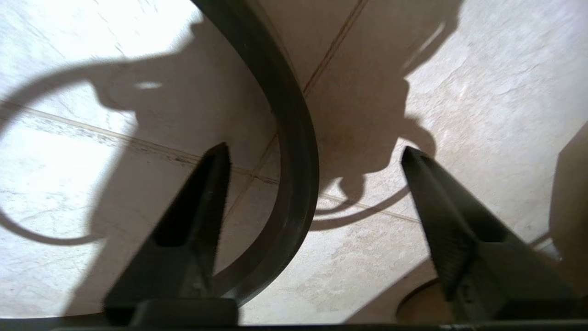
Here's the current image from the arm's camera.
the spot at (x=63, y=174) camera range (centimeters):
12
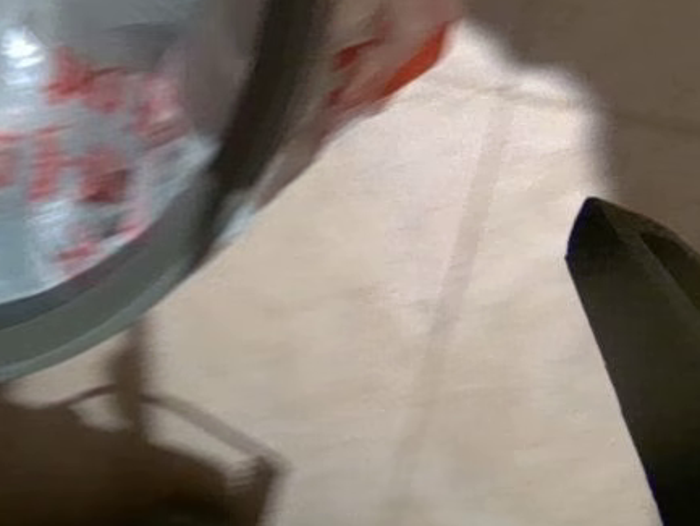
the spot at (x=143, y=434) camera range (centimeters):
66
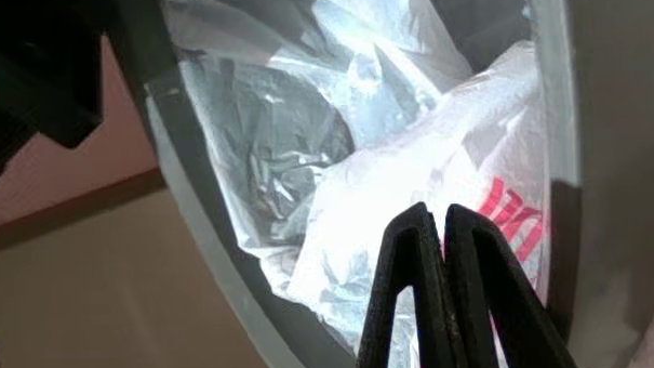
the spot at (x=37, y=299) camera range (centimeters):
82
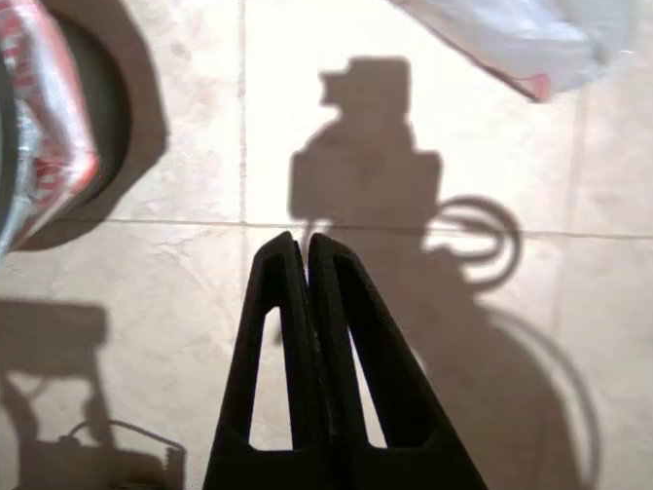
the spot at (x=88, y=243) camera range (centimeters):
64
